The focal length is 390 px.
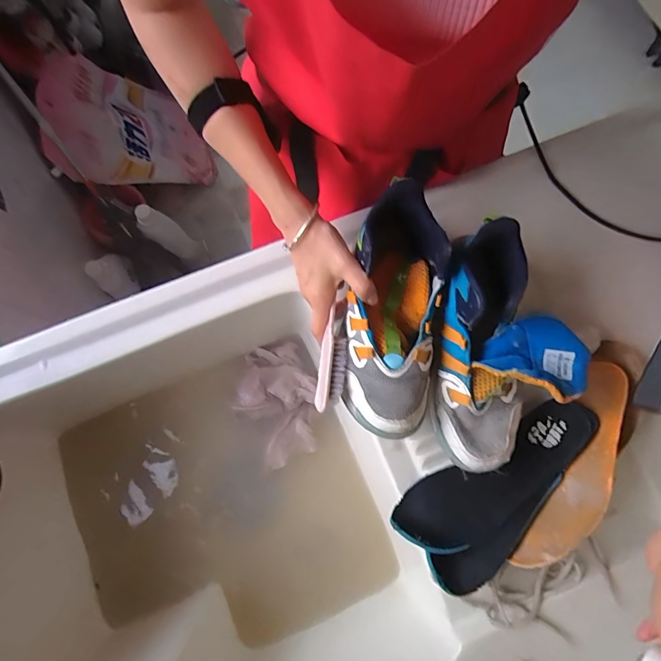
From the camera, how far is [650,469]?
0.432 metres

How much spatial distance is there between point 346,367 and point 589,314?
11.75 inches

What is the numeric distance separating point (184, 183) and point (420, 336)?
1.429m

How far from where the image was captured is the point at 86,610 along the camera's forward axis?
1.844 ft

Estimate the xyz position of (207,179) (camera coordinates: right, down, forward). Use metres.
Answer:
(-0.481, -0.592, 1.538)

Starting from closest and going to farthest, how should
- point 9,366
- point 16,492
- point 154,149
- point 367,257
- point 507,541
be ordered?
point 367,257 → point 507,541 → point 9,366 → point 16,492 → point 154,149

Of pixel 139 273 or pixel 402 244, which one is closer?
pixel 402 244

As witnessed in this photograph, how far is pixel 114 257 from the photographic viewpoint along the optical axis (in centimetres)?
125.2

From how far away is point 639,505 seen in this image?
42.6 centimetres

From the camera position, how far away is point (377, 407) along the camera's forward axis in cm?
37.3

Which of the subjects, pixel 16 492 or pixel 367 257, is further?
pixel 16 492

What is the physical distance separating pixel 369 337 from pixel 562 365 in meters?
0.186

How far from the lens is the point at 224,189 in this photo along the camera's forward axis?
1.526m

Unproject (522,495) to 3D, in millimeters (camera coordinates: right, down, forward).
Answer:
(199, 171, 405)

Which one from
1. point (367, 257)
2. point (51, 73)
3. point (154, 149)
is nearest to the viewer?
point (367, 257)

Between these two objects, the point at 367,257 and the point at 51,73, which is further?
the point at 51,73

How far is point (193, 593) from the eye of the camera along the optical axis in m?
0.521

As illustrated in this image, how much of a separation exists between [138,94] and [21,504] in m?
1.397

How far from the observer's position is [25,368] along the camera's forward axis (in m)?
0.447

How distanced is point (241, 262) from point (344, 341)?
0.579ft

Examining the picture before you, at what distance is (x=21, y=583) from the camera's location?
507mm

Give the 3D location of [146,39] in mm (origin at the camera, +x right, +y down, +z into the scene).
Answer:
(-160, -253, 341)

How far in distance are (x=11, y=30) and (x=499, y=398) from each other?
56.12 inches
